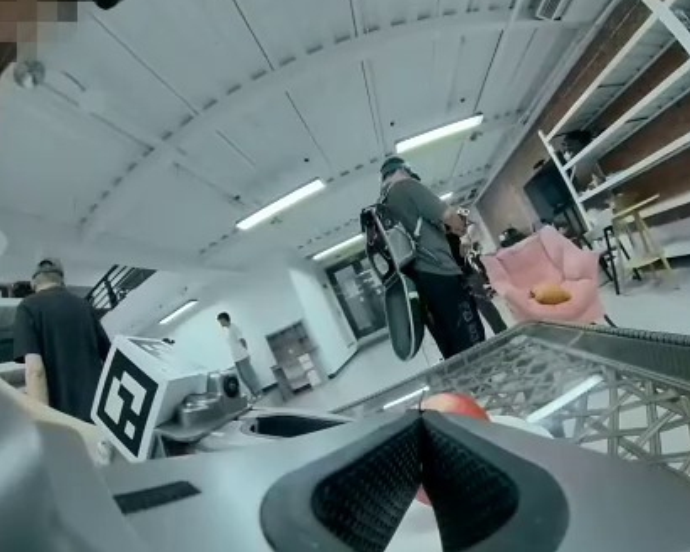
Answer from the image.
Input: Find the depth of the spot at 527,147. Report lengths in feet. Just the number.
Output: 11.3
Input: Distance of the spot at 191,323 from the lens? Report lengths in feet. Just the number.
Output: 18.1
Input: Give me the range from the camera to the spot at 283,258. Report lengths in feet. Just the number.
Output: 17.3
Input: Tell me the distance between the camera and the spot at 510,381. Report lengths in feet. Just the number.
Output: 0.9
